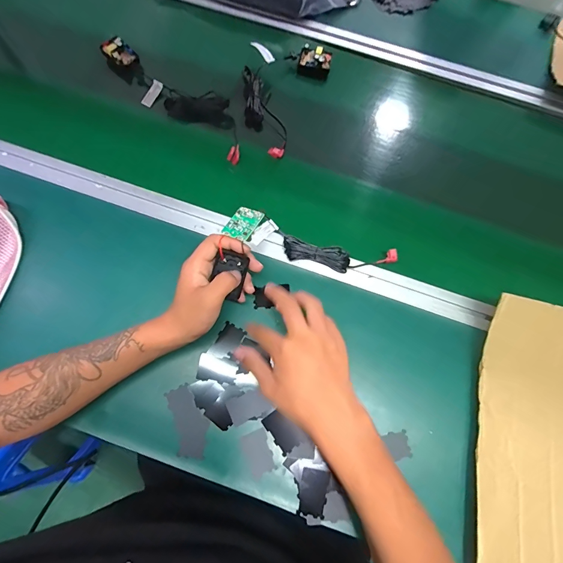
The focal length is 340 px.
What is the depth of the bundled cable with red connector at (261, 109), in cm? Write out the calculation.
Opposite edges: (242, 71), (282, 158)
True span ≈ 16.4 cm
Span in the image = √((282 - 242)² + (158 - 71)²) = 96 px
Depth = focal length · true span / span in the image = 340 · 16.4 / 96 = 58.1 cm
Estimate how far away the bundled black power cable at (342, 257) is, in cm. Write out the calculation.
Opposite edges: (283, 246), (397, 261)
True span ≈ 17.0 cm
Span in the image = √((397 - 283)² + (261 - 246)²) = 115 px
Depth = focal length · true span / span in the image = 340 · 17.0 / 115 = 50.3 cm
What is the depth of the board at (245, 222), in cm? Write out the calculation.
Opposite edges: (220, 232), (264, 214)
True span ≈ 5.8 cm
Span in the image = √((264 - 220)² + (232 - 214)²) = 48 px
Depth = focal length · true span / span in the image = 340 · 5.8 / 48 = 41.1 cm
